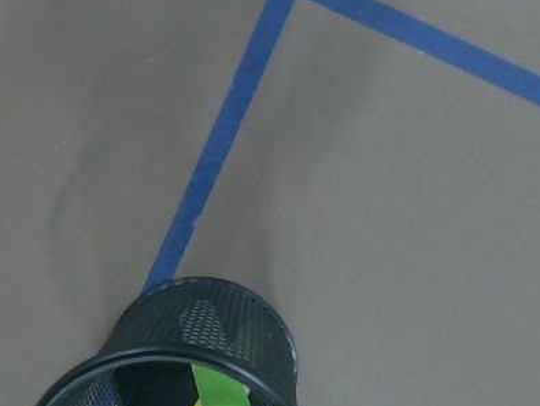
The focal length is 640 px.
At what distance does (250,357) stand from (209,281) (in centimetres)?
6.7

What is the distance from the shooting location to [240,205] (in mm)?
261

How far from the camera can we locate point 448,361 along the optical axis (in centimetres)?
26.8

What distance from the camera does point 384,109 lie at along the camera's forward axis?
0.255m

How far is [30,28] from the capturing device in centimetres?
25.2

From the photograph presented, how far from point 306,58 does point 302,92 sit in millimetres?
13

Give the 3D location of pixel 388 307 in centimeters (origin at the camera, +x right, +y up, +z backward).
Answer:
(5.0, -4.4, -26.6)

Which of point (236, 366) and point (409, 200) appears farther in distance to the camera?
point (409, 200)

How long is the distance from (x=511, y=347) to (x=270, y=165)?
0.415ft

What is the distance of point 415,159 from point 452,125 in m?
0.019

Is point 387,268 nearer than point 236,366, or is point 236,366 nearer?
point 236,366

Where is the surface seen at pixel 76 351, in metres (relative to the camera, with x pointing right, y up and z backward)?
(-0.084, -0.065, -0.270)

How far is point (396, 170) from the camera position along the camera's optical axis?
0.848ft

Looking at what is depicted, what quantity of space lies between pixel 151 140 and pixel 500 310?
160 millimetres

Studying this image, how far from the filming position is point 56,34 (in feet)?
0.829

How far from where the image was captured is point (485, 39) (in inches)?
9.91

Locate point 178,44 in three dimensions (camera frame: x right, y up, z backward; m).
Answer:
(-0.036, 0.062, -0.253)

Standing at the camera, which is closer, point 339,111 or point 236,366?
point 236,366

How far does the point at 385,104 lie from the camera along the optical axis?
25.5 cm

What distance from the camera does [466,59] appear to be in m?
0.253
